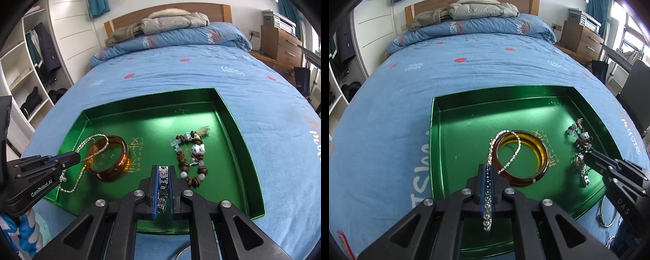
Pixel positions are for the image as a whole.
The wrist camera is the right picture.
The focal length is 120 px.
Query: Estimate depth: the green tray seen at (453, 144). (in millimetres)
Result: 169
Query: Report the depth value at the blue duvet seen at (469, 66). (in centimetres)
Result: 31
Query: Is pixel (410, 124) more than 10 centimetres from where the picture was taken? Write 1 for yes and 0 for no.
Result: 1
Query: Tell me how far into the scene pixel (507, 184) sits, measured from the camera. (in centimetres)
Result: 9
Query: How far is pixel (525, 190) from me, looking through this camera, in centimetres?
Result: 13
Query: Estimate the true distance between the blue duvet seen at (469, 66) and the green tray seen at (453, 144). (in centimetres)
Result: 26
